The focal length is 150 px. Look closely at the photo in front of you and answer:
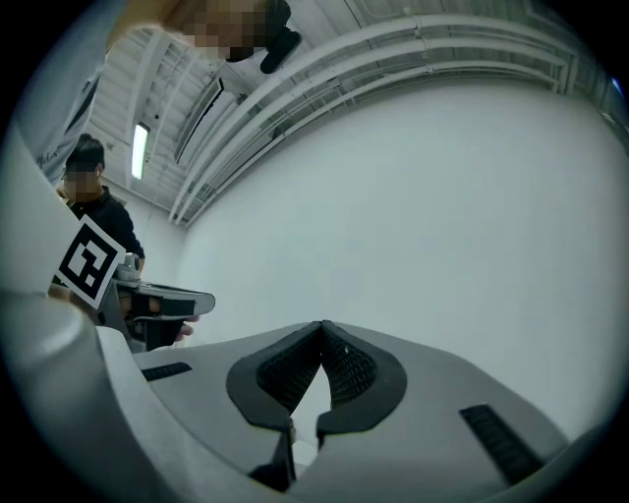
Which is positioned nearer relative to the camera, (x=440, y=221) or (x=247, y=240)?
(x=440, y=221)

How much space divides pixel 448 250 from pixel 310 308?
50.6 cm

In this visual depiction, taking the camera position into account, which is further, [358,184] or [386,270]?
[358,184]

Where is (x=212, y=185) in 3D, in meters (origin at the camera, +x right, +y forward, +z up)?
(-1.430, 1.695, 0.876)

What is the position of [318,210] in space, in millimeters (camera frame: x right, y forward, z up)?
(7, 697, 184)

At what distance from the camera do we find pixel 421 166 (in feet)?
1.606

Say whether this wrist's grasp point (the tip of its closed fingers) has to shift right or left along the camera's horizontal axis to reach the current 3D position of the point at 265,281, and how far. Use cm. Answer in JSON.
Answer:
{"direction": "left", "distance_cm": 25.6}

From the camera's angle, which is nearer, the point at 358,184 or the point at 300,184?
the point at 358,184

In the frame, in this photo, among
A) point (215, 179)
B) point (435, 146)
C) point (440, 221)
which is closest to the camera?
point (440, 221)

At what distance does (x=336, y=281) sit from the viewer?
20.57 inches

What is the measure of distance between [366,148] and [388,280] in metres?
0.683

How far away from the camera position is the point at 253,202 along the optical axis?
110.9 centimetres

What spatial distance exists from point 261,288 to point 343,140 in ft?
3.262

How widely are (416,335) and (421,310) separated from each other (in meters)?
0.070

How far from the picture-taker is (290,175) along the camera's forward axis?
3.141ft

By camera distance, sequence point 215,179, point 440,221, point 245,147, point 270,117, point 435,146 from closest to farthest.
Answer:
1. point 440,221
2. point 435,146
3. point 270,117
4. point 245,147
5. point 215,179

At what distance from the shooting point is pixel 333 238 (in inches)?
23.48

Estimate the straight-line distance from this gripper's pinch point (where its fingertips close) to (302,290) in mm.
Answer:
498

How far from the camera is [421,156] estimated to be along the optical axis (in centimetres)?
50.2

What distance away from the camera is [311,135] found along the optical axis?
3.488ft

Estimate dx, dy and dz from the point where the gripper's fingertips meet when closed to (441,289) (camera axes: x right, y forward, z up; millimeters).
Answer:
(352, 229, -59)

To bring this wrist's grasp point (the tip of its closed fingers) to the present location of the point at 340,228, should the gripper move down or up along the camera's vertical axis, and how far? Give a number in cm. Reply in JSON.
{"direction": "up", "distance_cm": 13.8}

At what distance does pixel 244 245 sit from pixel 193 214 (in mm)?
2453

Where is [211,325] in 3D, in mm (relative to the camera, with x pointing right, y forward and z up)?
(-781, 892, -566)

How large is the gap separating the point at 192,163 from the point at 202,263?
1270 mm

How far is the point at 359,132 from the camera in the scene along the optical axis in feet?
2.518

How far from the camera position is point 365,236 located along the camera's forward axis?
1.721 ft
